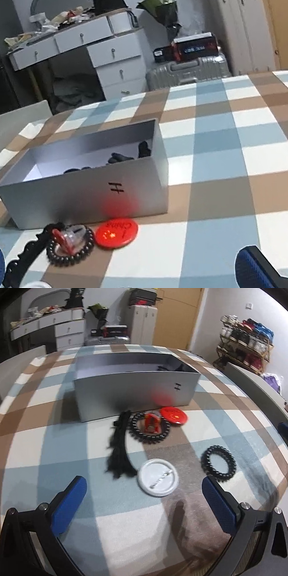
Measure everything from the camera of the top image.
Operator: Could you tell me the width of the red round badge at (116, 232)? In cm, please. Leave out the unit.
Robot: 4.3
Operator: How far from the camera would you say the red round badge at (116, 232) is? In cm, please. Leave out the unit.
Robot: 25.5
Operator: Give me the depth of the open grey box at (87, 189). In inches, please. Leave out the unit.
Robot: 10.5
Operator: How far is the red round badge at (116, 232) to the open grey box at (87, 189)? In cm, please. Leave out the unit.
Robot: 5.0
